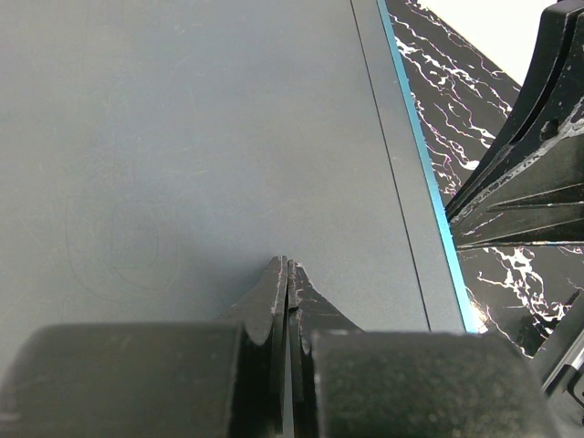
how far the spot at pixel column 453, row 267 from the spot at pixel column 217, row 136
A: 3.0 inches B: 5.0 inches C: 8.5 inches D: 1.8 inches

B

Which one is farther, camera-wise: the spot at pixel column 67, row 14 or the spot at pixel column 548, row 103?
A: the spot at pixel column 548, row 103 B: the spot at pixel column 67, row 14

B

need distance the spot at pixel column 333, row 186 to the spot at pixel column 548, row 103
A: 3.8 inches B: 2.3 inches

A

Distance, the spot at pixel column 67, row 14 to the spot at pixel column 394, row 231?
A: 4.0 inches B: 8.4 inches

B

